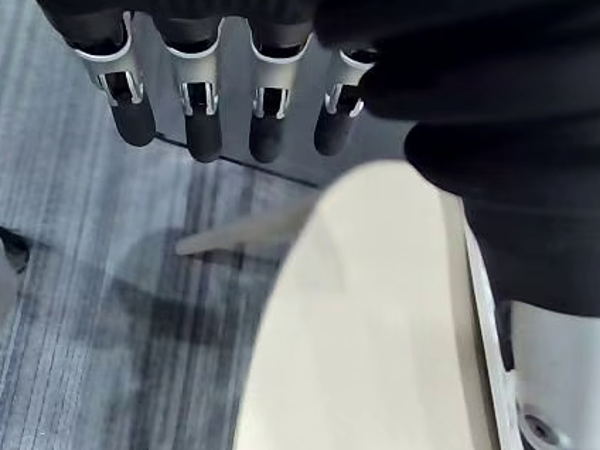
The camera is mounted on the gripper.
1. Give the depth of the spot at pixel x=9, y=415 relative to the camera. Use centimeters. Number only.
48.4
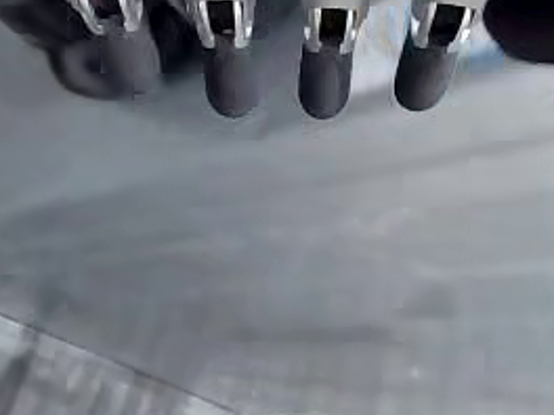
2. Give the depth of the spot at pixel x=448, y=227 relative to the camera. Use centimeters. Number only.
24.5
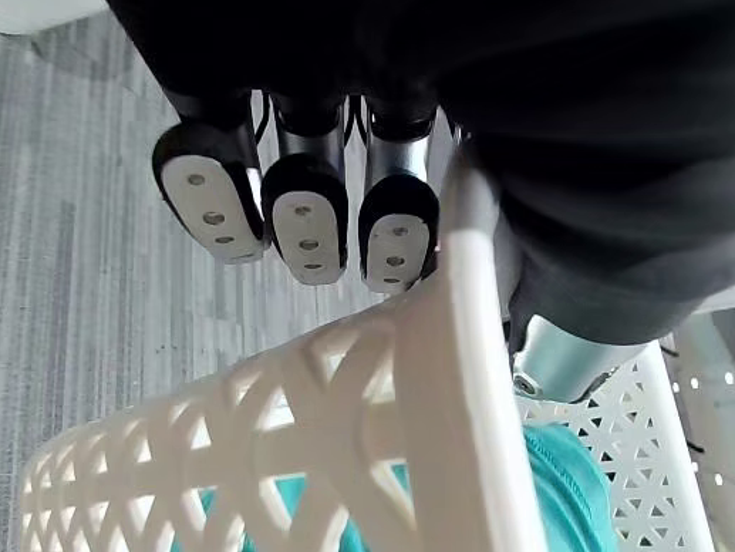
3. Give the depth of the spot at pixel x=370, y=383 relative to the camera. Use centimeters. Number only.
6.7
